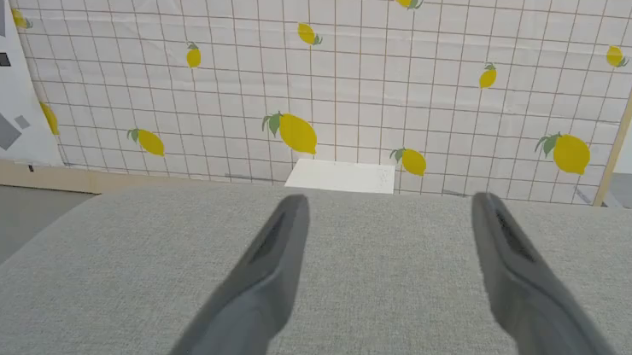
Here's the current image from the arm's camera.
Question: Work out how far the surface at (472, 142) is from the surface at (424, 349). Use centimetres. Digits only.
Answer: 69.2

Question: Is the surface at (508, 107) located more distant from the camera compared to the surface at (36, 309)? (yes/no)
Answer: Yes.

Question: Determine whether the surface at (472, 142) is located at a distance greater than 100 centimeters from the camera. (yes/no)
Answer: No.

